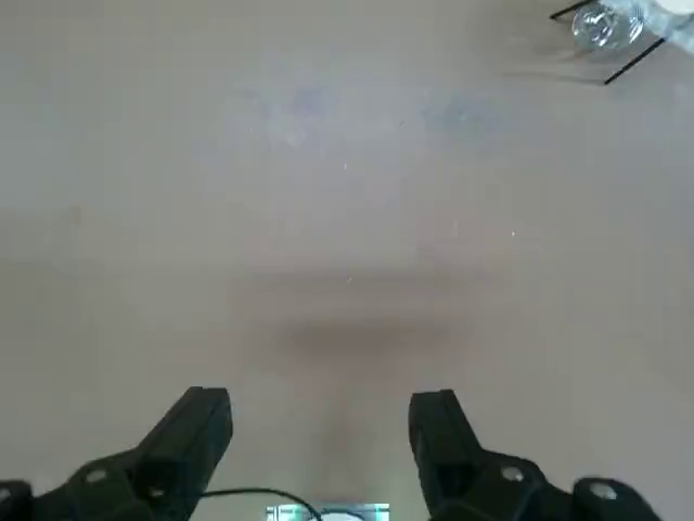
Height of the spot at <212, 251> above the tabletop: 0.000 meters
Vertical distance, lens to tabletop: 0.588 meters
